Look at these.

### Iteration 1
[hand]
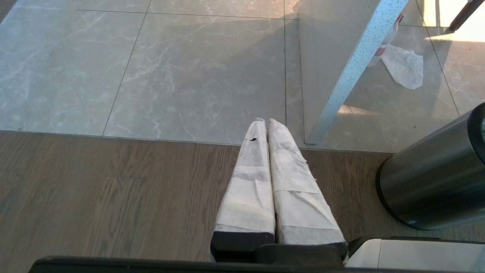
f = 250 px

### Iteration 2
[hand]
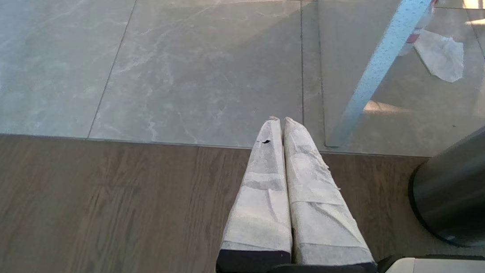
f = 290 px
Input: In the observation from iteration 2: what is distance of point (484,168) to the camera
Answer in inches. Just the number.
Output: 20.5
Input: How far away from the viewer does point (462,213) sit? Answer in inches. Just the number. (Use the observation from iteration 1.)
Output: 21.4
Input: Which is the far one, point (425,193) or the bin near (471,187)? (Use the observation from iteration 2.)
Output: point (425,193)
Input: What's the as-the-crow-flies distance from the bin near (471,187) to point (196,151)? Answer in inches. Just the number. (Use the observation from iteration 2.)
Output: 25.1
